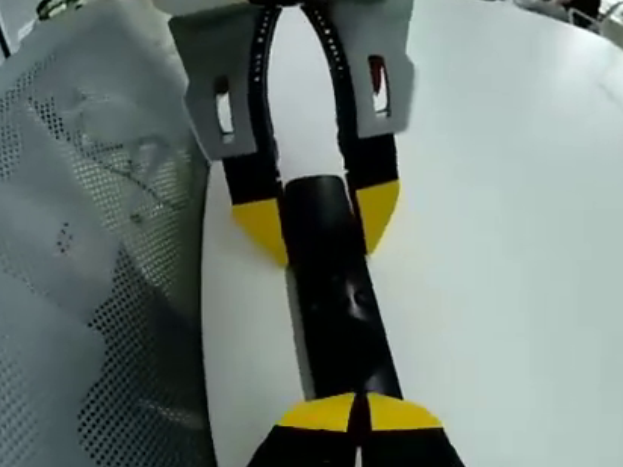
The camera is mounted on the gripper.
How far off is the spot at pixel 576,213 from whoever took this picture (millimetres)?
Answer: 181 mm.
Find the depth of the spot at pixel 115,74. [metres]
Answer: 0.181 m.
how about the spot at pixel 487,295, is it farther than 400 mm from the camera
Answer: No.
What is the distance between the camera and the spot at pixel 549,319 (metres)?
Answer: 0.141 m.
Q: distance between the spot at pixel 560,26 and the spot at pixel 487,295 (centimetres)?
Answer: 90.8 cm.
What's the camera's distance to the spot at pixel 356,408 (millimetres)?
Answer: 95 mm.
